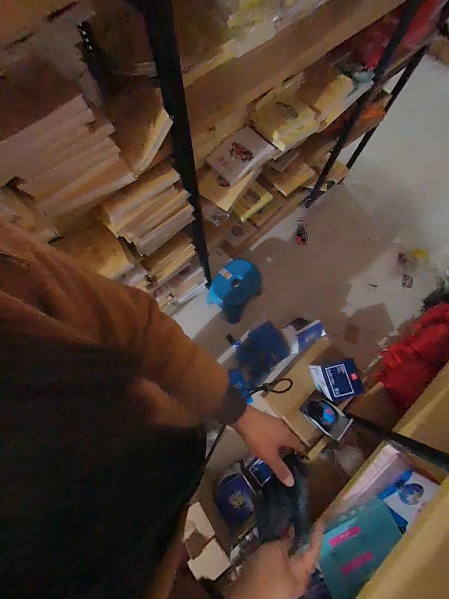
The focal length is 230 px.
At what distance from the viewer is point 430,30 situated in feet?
2.596

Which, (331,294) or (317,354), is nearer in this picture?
(317,354)

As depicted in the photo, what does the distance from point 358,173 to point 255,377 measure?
1.429m

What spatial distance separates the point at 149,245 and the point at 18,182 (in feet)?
0.936

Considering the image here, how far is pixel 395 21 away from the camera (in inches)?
28.28

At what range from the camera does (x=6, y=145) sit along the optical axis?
34.2cm

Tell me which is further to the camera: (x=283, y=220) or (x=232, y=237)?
(x=283, y=220)

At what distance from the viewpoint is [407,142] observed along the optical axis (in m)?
1.334

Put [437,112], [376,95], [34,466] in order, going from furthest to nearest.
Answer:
[437,112] > [376,95] > [34,466]

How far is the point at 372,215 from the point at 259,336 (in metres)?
1.158

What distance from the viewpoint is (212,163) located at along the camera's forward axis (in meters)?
0.734

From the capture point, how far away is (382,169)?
1430 mm

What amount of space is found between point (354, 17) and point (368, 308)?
3.830 feet

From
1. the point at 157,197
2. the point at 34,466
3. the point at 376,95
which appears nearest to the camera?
the point at 34,466

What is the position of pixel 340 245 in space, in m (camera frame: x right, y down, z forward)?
(0.851, -0.401, 1.691)

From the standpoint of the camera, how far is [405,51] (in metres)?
0.823

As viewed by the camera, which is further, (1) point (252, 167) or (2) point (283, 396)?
(2) point (283, 396)

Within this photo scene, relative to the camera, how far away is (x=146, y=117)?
398mm

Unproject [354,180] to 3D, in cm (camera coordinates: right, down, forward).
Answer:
(84.3, -77.5, 149.4)

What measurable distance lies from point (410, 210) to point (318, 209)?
21.30 inches

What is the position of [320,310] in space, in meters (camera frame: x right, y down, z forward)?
(0.570, 0.063, 1.361)

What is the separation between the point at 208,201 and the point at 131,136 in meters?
0.350

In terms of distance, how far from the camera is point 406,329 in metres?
1.210
